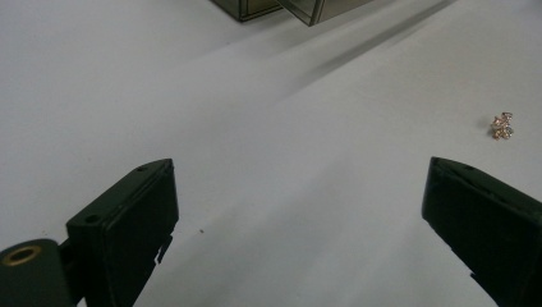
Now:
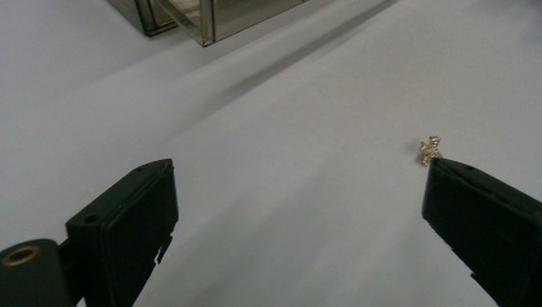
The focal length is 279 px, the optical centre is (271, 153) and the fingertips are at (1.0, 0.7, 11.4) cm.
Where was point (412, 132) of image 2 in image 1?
[482, 110]
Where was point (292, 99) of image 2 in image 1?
[371, 79]
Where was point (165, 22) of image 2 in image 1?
[257, 9]
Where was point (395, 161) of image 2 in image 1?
[469, 134]
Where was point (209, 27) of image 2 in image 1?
[319, 7]
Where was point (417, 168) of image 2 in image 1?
[490, 140]
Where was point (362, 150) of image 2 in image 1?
[439, 122]
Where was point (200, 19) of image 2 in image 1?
[304, 2]
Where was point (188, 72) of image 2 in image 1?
[277, 53]
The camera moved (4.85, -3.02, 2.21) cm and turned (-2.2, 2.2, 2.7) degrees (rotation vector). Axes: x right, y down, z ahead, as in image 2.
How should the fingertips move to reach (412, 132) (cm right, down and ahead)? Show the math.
In image 1: (482, 110)
Lens distortion: small
Without the rotation = (482, 110) rotated by (2.2, -2.2, -2.7) degrees = (465, 91)
Parallax in x = 465 - 412 = 53 px
Pixels from centre = 465 - 271 = 194 px
Depth = (focal length · move right - pixels from centre · move ahead) / parallax = (279 · 4.85 - 194 · 2.21) / 53 = (1353.15 - 428.74) / 53 = 924.41 / 53 = 17.4 cm
Right of the camera = (x - centre x) · depth / focal length = (412 - 271) · 17.4 / 279 = 8.8 cm
Down from the camera = (y - centre y) · depth / focal length = (132 - 153) · 17.4 / 279 = -1.3 cm
From the fingertips = (right, down, depth) - fingertips = (8.8, -1.3, 17.4) - (1.0, 0.7, 11.4) = (7.8, -2.0, 6.0) cm
Between the fingers? no
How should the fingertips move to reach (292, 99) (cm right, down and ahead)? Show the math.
In image 1: (371, 79)
Lens distortion: small
Without the rotation = (371, 79) rotated by (2.2, -2.2, -2.7) degrees = (356, 64)
Parallax in x = 356 - 292 = 64 px
Pixels from centre = 356 - 271 = 85 px
Depth = (focal length · move right - pixels from centre · move ahead) / parallax = (279 · 4.85 - 85 · 2.21) / 64 = (1353.15 - 187.85) / 64 = 1165.3 / 64 = 18.2 cm
Right of the camera = (x - centre x) · depth / focal length = (292 - 271) · 18.2 / 279 = 1.4 cm
Down from the camera = (y - centre y) · depth / focal length = (99 - 153) · 18.2 / 279 = -3.5 cm
From the fingertips = (right, down, depth) - fingertips = (1.4, -3.5, 18.2) - (1.0, 0.7, 11.4) = (0.4, -4.2, 6.8) cm
Between the fingers? no
